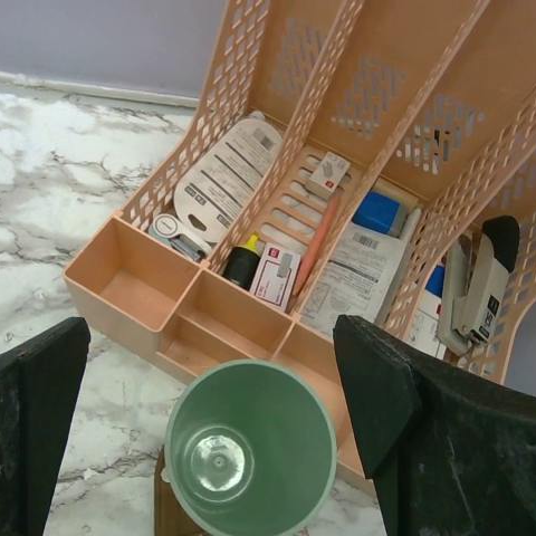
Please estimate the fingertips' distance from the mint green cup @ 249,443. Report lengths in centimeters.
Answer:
Estimated at 22 cm.
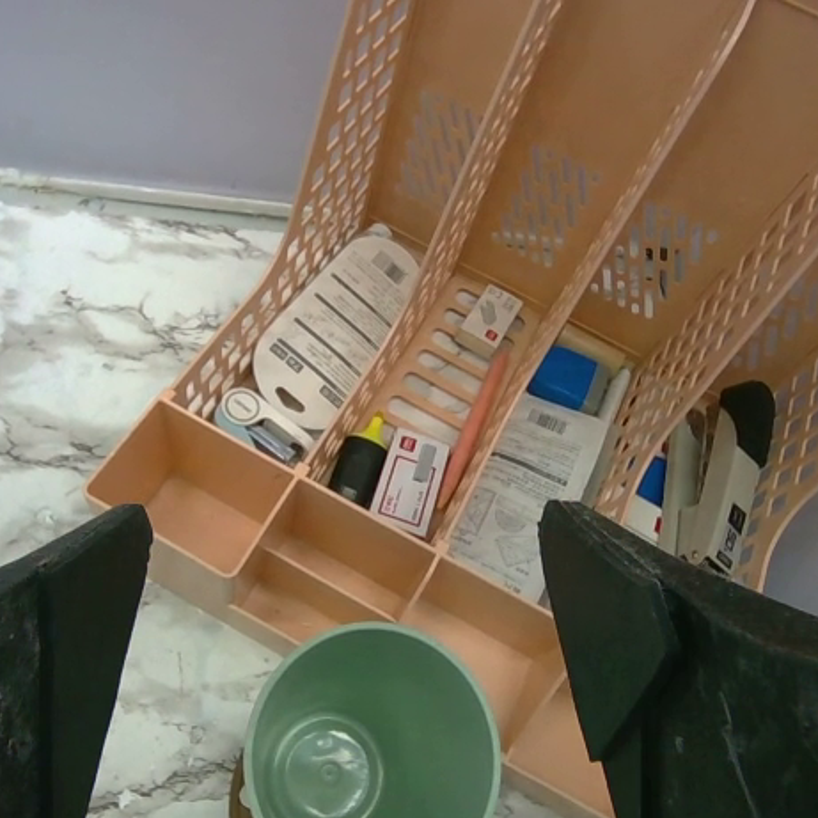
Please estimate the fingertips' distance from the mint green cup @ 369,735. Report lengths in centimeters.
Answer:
Estimated at 24 cm.
